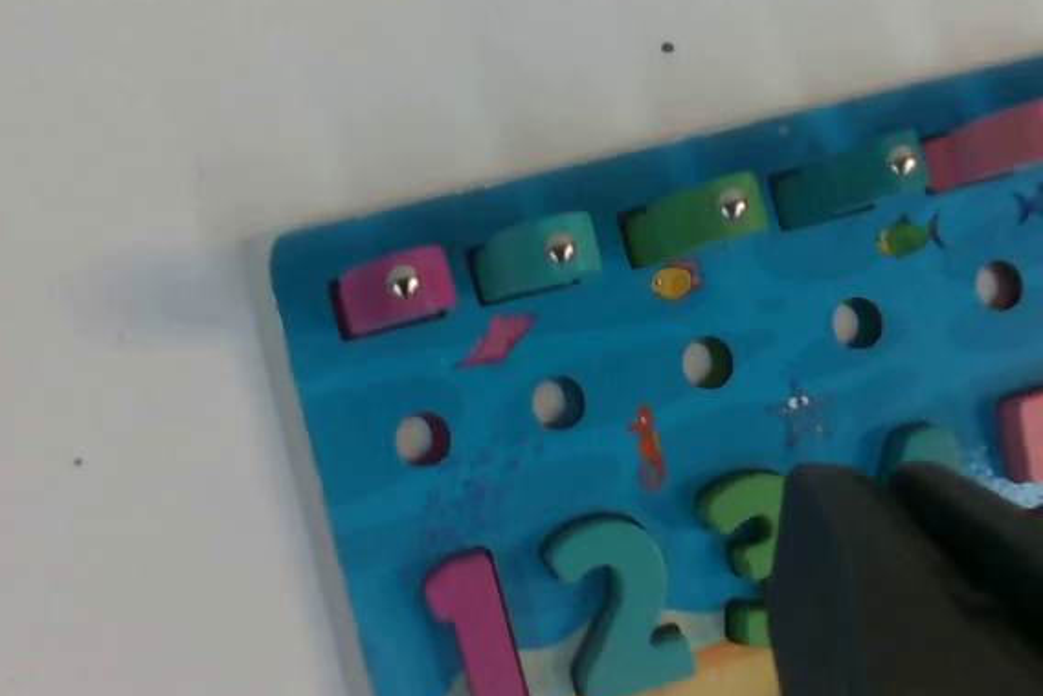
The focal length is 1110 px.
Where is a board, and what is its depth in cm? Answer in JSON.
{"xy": [568, 373], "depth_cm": 26.7}
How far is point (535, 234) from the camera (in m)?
0.24
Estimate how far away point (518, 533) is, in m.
0.26
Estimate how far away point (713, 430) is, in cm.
26.9
